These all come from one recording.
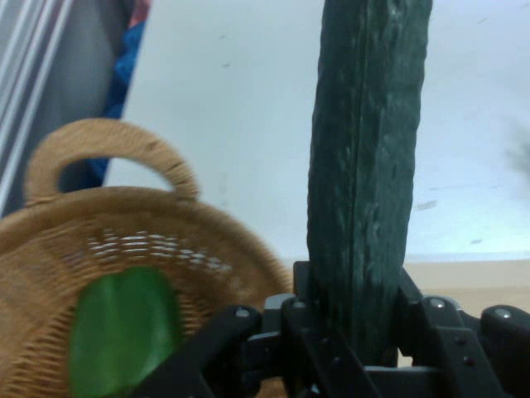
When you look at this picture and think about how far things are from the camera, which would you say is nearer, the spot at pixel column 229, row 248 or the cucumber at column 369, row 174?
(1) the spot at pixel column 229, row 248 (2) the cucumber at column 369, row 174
(2)
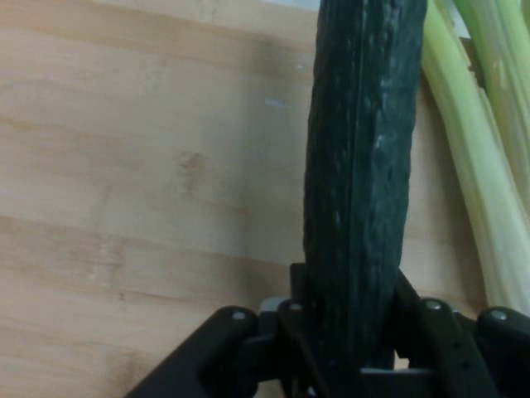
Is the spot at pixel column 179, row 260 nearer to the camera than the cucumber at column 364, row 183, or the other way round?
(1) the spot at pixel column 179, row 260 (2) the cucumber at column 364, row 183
(2)
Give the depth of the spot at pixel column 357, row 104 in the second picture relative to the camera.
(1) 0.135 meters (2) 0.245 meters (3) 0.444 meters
(1)
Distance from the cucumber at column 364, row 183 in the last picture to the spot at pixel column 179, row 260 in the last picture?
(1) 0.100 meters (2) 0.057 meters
(1)
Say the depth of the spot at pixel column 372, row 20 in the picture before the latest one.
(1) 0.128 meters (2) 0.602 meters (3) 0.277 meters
(1)
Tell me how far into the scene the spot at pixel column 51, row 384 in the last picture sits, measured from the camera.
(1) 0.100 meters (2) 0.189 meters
(2)
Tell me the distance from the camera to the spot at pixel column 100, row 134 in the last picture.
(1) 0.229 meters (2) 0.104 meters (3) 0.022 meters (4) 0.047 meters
(1)
